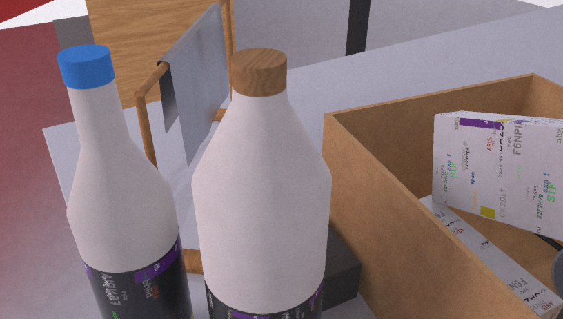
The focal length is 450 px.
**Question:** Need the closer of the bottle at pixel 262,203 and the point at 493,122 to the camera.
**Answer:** the bottle at pixel 262,203

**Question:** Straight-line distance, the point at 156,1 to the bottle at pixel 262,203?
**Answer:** 225.1 centimetres

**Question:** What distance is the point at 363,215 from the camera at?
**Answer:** 44.5 centimetres

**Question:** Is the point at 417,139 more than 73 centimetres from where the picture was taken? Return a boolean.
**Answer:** false

